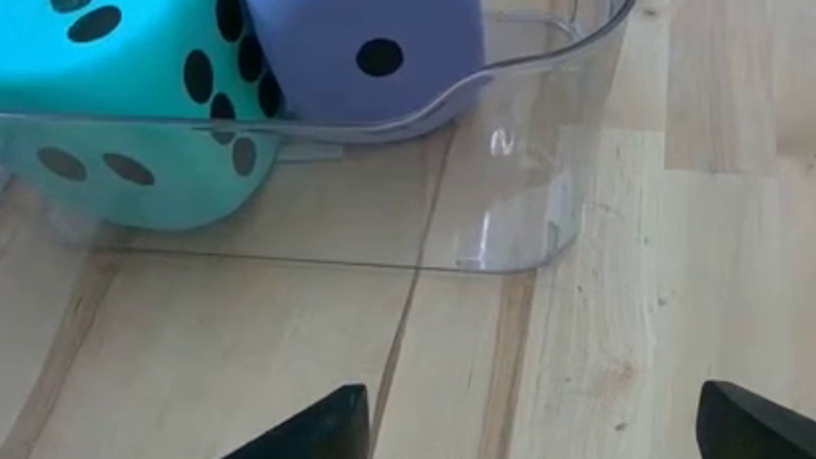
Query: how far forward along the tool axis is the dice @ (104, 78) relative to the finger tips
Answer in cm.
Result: Approx. 10.8 centimetres.
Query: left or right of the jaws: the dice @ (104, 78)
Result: Left, judging by the image.
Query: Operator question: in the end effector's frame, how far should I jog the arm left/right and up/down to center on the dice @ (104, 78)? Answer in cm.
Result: Move 12.4 centimetres to the left and 5.1 centimetres up.
